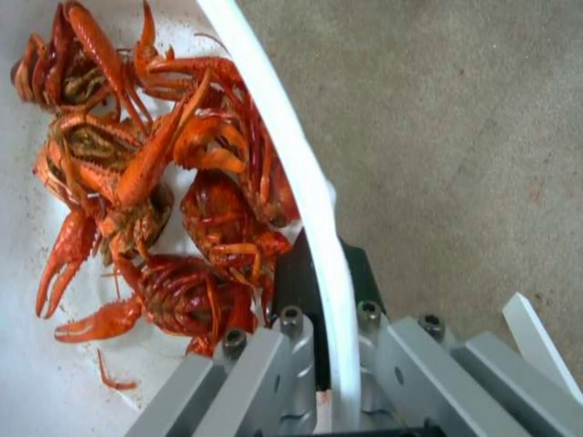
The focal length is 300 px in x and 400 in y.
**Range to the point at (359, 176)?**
The camera is separated from the point at (359, 176) by 70.7 centimetres.

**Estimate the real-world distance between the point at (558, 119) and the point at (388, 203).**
Measured point to point, the point at (558, 119) and the point at (388, 203) are 34.4 centimetres apart.

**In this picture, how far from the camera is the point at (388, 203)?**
Measured from the camera, the point at (388, 203) is 69.9 centimetres away.

